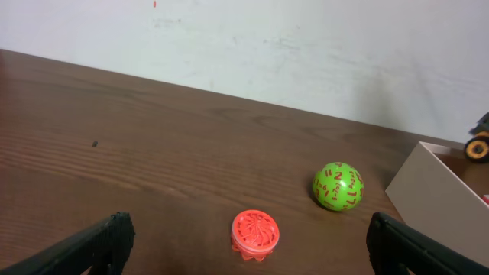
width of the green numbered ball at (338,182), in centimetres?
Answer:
Looks like 6.4 centimetres.
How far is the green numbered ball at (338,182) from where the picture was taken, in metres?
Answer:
I'd estimate 0.316 metres.
